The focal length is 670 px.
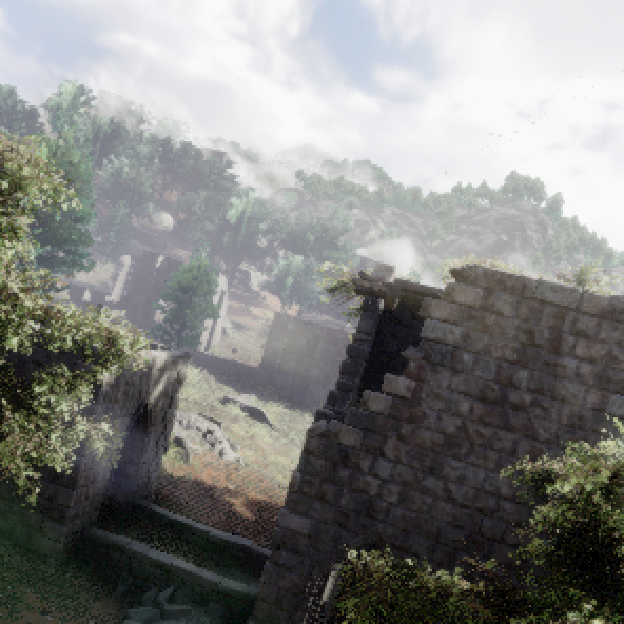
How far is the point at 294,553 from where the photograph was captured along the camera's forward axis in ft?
45.2

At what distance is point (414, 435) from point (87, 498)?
791 centimetres

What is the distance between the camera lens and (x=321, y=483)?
1382 cm

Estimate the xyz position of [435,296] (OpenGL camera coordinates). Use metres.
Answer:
(2.40, 0.23, -14.34)

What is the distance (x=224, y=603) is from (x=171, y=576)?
1410mm

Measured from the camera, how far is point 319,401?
4890 cm

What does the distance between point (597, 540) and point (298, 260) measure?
2850 inches

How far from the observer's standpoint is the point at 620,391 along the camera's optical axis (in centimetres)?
1327

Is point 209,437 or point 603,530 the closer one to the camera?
point 603,530

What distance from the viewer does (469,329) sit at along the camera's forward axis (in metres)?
13.7

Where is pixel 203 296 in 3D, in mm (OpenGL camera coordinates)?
(-6410, 767, -38906)

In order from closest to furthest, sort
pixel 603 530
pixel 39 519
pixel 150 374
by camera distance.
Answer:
pixel 603 530, pixel 39 519, pixel 150 374

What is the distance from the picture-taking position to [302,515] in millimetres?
13809

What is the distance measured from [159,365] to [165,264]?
32.8m

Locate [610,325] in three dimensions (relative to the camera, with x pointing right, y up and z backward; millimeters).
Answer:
(5339, -360, -13387)

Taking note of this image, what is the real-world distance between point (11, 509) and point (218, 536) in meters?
5.98

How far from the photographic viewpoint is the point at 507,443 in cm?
1344

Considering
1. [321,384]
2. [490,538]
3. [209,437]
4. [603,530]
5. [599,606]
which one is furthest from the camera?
[321,384]

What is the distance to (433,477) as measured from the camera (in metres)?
13.5

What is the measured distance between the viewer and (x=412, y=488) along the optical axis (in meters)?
13.6

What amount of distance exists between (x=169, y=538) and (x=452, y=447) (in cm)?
888

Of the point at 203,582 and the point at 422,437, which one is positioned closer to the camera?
the point at 422,437

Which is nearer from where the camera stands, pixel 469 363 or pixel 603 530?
pixel 603 530
